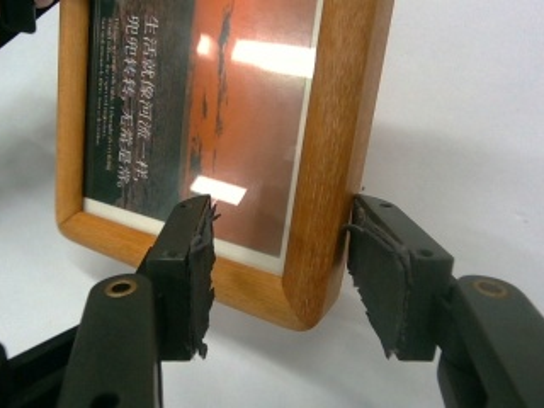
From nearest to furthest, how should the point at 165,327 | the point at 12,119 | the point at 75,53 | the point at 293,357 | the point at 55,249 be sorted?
the point at 165,327 → the point at 293,357 → the point at 75,53 → the point at 55,249 → the point at 12,119

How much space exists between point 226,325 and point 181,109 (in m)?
0.086

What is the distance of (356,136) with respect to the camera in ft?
0.295

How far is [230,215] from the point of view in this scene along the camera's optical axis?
0.120 metres

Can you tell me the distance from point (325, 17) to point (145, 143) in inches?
3.57

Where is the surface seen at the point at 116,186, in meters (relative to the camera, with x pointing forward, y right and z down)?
(0.161, -0.070, -0.008)

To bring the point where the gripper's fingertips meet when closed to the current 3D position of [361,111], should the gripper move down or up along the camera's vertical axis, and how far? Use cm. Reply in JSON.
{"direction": "up", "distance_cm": 2.8}

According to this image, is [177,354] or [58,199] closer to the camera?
[177,354]

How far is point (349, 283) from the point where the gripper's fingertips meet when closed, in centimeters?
4.7

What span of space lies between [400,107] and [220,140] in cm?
10.6

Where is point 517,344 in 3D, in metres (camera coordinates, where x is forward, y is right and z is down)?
(0.054, 0.035, 0.020)

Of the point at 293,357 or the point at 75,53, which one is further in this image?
the point at 75,53

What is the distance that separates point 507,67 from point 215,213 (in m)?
0.159

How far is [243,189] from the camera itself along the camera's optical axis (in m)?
0.116

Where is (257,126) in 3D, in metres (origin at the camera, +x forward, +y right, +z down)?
(0.109, -0.004, -0.023)

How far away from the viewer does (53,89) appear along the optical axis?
300mm

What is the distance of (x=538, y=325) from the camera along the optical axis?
0.189 feet

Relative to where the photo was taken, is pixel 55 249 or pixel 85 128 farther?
pixel 55 249

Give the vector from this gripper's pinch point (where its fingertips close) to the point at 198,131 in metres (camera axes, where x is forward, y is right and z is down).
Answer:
(0.015, -0.028, -0.032)

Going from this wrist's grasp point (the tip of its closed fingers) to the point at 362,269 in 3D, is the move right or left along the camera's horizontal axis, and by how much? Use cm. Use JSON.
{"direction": "right", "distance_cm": 2.0}

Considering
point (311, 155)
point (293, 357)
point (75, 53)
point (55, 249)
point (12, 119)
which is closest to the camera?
point (311, 155)

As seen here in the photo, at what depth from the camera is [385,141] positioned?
0.177 meters

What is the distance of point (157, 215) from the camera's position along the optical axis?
15.0cm

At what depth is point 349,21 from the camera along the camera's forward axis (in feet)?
0.277

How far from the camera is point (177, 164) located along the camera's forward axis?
0.138 meters

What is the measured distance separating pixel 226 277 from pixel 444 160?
0.109 m

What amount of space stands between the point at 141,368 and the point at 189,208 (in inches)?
1.90
